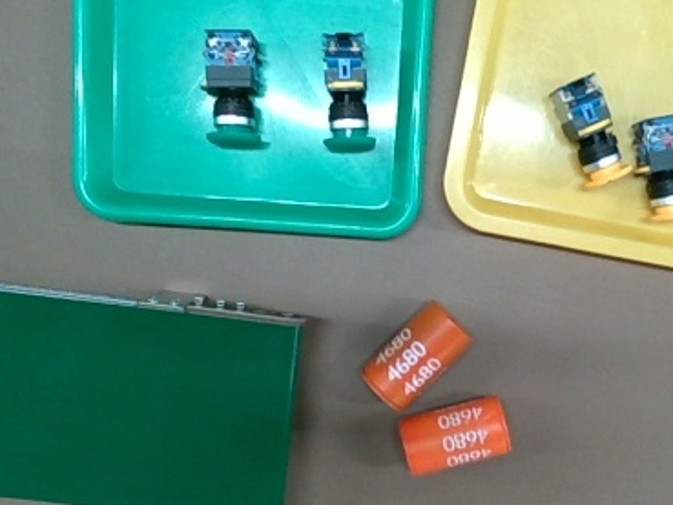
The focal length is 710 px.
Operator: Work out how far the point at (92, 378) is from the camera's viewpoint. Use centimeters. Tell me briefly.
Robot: Depth: 50.8 cm.
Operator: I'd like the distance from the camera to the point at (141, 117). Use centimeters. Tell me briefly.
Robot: 56.2 cm or so.
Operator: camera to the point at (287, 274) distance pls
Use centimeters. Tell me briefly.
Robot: The camera is 56.4 cm from the point at (287, 274).
